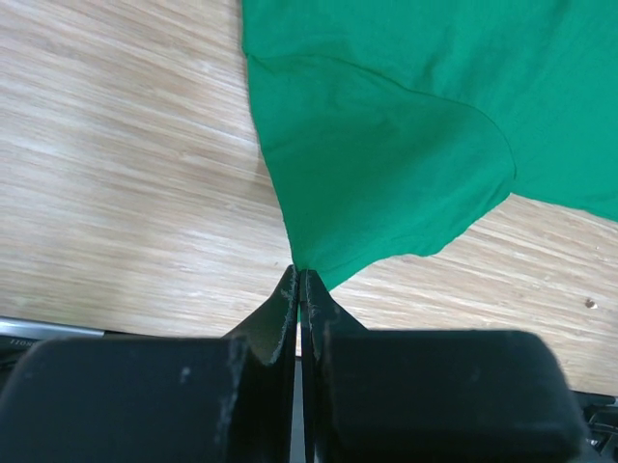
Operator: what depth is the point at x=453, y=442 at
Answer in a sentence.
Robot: From the lens, the point at x=453, y=442 is about 2.9 cm away.
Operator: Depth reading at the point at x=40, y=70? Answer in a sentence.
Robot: The camera is separated from the point at x=40, y=70 by 18.7 cm.
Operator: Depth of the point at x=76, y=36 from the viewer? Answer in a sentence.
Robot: The photo places the point at x=76, y=36 at a depth of 18.7 cm.
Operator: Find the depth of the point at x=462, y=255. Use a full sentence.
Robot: The distance from the camera to the point at x=462, y=255 comes out to 29.8 cm.
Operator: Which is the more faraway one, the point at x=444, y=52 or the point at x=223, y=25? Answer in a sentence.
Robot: Of the two, the point at x=444, y=52 and the point at x=223, y=25, the farther is the point at x=444, y=52.
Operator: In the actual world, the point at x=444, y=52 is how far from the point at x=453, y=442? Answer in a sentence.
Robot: The distance separating the point at x=444, y=52 and the point at x=453, y=442 is roughly 26.9 cm.
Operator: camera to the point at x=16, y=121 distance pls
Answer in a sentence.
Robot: Seen from the camera, the point at x=16, y=121 lies at a depth of 19.0 cm.
